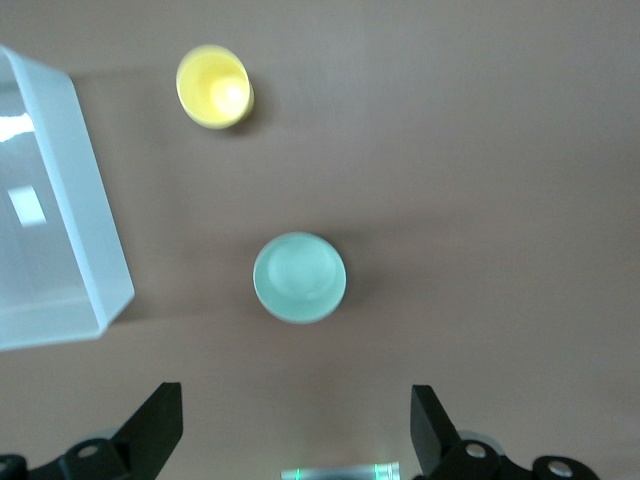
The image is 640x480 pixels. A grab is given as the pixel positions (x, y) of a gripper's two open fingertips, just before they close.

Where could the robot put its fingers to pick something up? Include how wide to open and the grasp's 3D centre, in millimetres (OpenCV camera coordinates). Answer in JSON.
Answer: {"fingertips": [[212, 49], [216, 131]], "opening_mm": 90, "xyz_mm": [-126, -178, 448]}

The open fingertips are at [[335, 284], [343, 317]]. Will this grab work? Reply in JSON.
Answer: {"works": false, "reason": "slips"}

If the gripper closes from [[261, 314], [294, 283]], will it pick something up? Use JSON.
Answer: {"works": true}

